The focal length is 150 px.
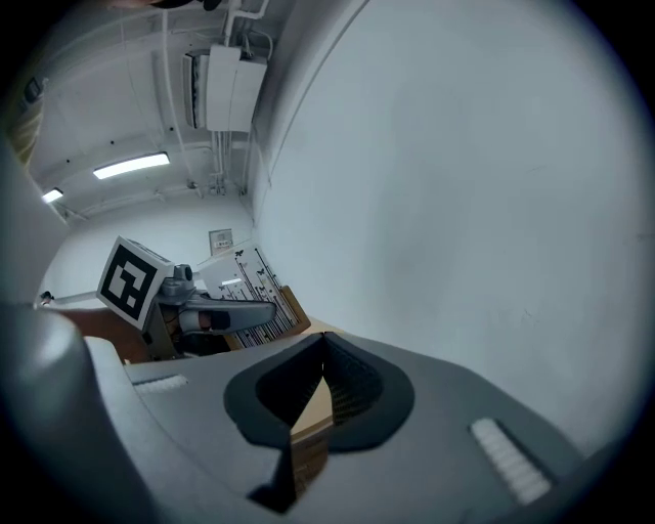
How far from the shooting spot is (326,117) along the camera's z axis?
59.6cm

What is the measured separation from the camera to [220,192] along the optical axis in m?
2.690

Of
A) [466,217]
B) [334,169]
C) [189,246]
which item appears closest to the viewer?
[466,217]

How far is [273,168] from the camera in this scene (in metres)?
1.377

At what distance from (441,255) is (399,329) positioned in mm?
278

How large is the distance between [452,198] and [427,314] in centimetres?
31.2

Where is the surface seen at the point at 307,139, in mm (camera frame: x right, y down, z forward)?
(-95, -682, 771)

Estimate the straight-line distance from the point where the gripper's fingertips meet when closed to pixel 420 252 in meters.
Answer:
0.389

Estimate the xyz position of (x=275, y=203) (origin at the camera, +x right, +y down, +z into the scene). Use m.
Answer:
(-0.476, -0.535, 1.452)

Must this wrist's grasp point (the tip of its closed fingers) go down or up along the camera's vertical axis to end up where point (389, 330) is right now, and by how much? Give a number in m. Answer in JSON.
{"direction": "down", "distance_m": 0.205}

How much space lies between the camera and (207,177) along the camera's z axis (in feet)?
7.328

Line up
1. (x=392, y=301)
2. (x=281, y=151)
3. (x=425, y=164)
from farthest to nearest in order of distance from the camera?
(x=281, y=151), (x=392, y=301), (x=425, y=164)

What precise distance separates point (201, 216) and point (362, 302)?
3.372 m

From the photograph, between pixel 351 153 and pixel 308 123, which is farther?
pixel 308 123

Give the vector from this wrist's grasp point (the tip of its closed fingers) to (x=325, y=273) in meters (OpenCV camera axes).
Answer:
(0.017, 0.036, 0.717)

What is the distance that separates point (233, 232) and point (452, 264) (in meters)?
3.316

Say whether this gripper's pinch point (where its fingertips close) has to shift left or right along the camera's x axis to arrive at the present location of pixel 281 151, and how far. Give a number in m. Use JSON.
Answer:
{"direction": "left", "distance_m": 0.350}

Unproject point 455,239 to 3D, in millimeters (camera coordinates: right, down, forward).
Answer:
(308, -40, 296)

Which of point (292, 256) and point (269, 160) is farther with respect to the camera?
point (269, 160)

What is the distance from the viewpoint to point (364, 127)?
17.52 inches

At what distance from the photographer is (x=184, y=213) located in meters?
2.377

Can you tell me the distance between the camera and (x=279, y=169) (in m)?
1.227

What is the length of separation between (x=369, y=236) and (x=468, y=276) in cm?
32.4

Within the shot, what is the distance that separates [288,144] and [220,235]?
2.463 meters

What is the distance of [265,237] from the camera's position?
211.1 centimetres

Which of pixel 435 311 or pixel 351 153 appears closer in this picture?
pixel 435 311

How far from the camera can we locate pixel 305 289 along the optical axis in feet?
3.614
